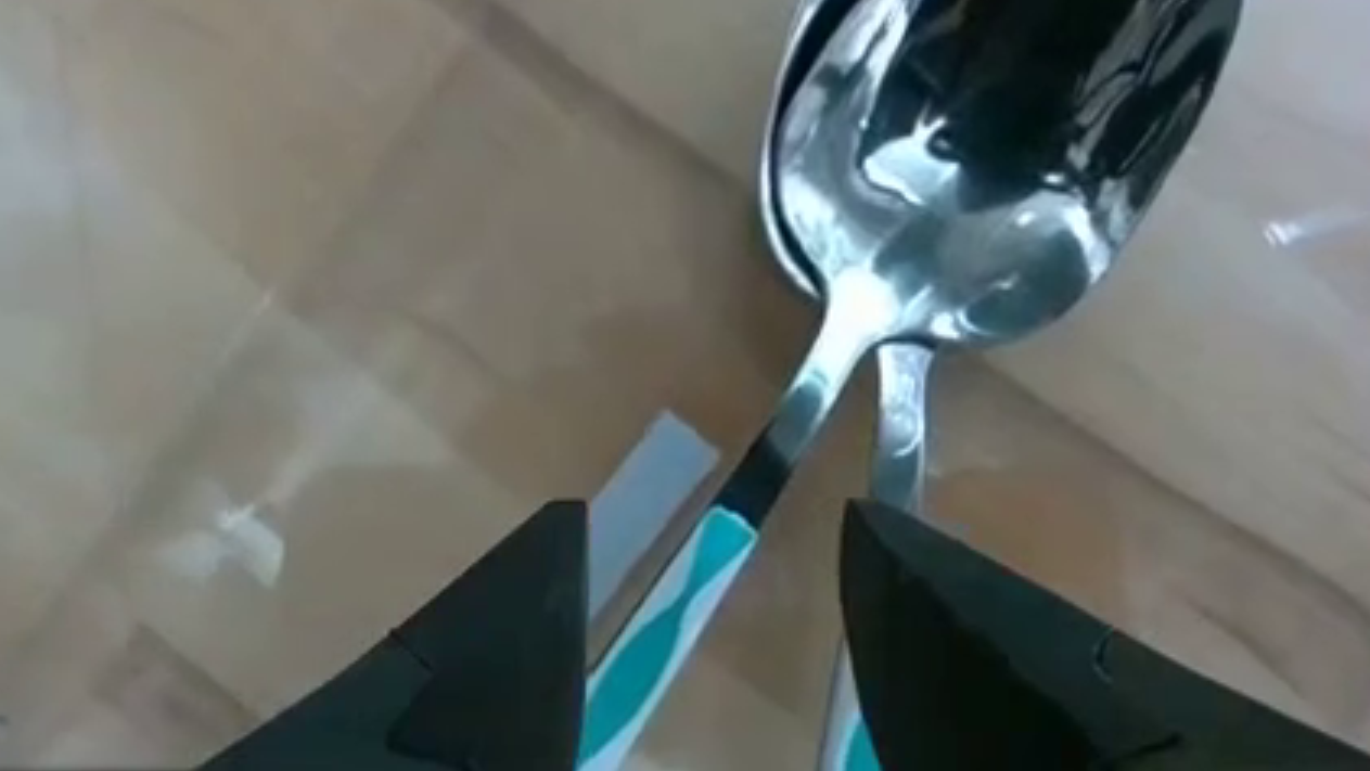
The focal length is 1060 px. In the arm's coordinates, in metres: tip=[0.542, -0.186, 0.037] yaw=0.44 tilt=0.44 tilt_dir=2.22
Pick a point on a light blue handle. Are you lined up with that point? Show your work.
Light blue handle: at (655, 642)
Going straight down, the gripper lands at: (741, 536)
Offset right in the image ~ -0.011 m
Offset up in the image ~ -0.014 m
Image right, in the arm's axes = (cos(yaw), sin(yaw)) = (cos(0.44), sin(0.44)) = (0.905, 0.426)
Image up, in the arm's axes = (-sin(yaw), cos(yaw)) = (-0.426, 0.905)
Move = offset right * image right + offset up * image up = -0.011 * (0.905, 0.426) + (-0.014) * (-0.426, 0.905) = (-0.004, -0.017) m
New position = tip + move = (0.542, -0.186) + (-0.004, -0.017) = (0.538, -0.203) m
Distance to move = sqrt((-0.004)**2 + (-0.017)**2) = 0.017 m
Lined up (within 0.02 m)? 0.017 < 0.02, so yes
